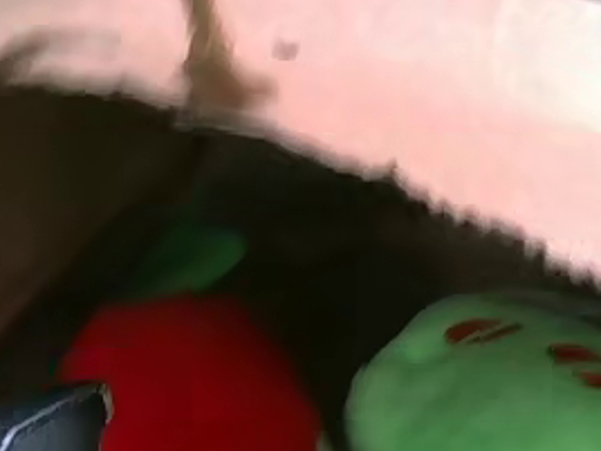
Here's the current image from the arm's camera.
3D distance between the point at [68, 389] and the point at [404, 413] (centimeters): 9.6
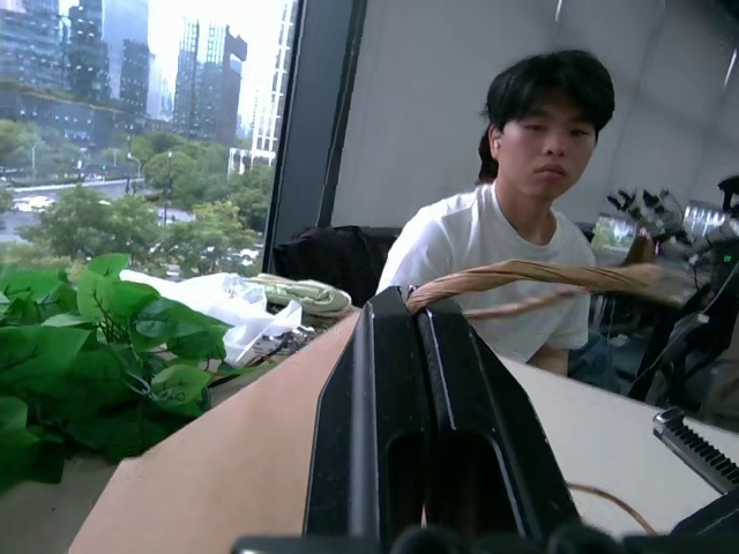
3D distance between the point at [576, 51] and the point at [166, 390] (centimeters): 81.7
